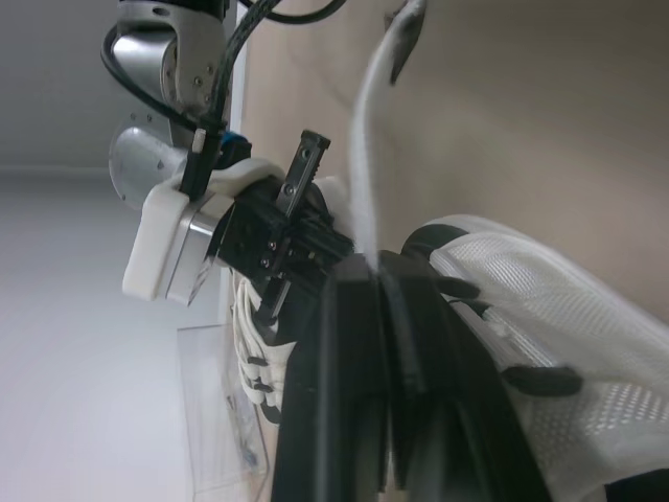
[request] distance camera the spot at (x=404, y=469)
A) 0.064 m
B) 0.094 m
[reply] A)
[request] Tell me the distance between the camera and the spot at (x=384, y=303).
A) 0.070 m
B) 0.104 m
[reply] A)
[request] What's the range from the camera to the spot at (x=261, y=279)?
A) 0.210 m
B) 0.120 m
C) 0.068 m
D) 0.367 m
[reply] A)
